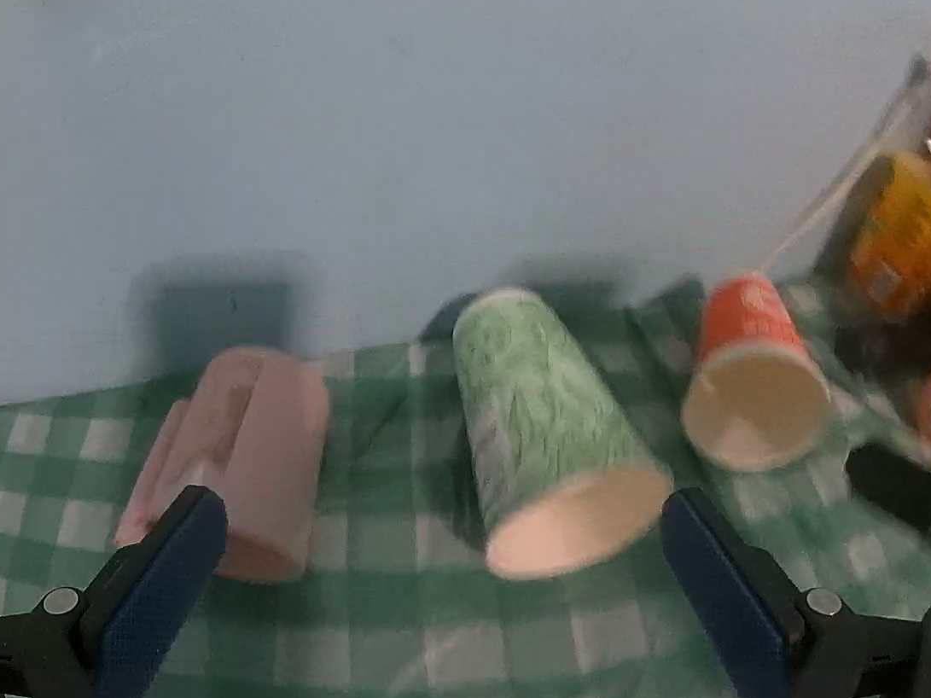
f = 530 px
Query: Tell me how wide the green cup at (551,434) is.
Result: 71 mm
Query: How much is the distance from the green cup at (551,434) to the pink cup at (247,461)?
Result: 123 mm
